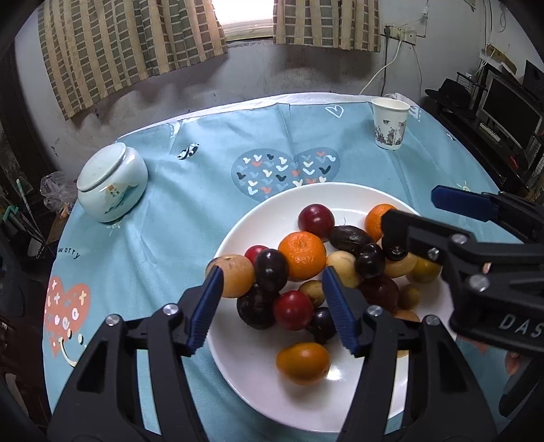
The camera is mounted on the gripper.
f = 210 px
Find the distance between the spot at x=351, y=136 and the camera. (in centimeters) Answer in JSON. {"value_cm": 34.2}
what is distance of the spot at x=303, y=223 to the camera
(in centimeters) Answer in JSON. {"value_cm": 20.8}
From where this photo was taken, how far away is the spot at x=239, y=204 (centimeters)? Answer in JSON. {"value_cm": 26.9}
Tell me which of the spot at x=358, y=324 and the spot at x=246, y=151 is more distant from the lens. Answer in JSON. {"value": "spot at x=246, y=151"}
What distance separates the spot at x=204, y=257 from the camera (centimeters)? Answer in JSON. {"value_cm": 22.6}
I want to know how far the spot at x=238, y=247 is from the camera. (in centimeters) Answer in JSON. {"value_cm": 20.4}
how far apart the spot at x=358, y=324 and the spot at x=246, y=151
(in centimeters) Answer in JSON. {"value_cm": 31.4}
